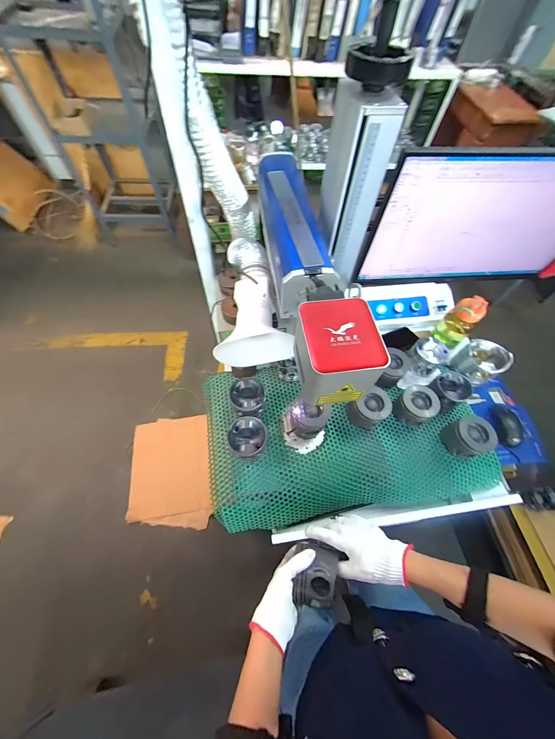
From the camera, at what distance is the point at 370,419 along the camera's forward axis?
68.3 cm

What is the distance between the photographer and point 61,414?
5.030ft

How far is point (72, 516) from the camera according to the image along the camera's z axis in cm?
134.3

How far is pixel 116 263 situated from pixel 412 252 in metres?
2.34

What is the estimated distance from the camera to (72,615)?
1.19 meters

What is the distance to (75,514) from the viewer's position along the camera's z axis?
52.86 inches

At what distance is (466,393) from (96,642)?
5.568 feet

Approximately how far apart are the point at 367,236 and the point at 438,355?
0.40m

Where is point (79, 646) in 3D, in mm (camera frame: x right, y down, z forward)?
(-816, 1143, 1143)

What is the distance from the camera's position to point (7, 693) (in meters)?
1.06

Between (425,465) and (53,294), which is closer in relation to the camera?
(425,465)

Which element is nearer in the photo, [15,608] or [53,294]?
[15,608]

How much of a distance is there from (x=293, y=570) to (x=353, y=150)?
686 millimetres

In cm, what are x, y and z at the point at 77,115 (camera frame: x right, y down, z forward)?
(-112.1, -142.3, 155.2)

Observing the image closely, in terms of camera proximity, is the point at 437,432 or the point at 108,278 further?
the point at 108,278

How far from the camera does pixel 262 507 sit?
63.5 cm

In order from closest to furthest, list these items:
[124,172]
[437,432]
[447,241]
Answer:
[447,241], [437,432], [124,172]

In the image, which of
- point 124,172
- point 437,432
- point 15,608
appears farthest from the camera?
point 124,172

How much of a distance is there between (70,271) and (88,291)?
17.9cm

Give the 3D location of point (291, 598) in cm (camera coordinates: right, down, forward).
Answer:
(2.3, 37.7, 45.6)

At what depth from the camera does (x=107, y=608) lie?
1.20 m

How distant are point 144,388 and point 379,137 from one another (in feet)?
5.17

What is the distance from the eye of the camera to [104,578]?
1248 millimetres
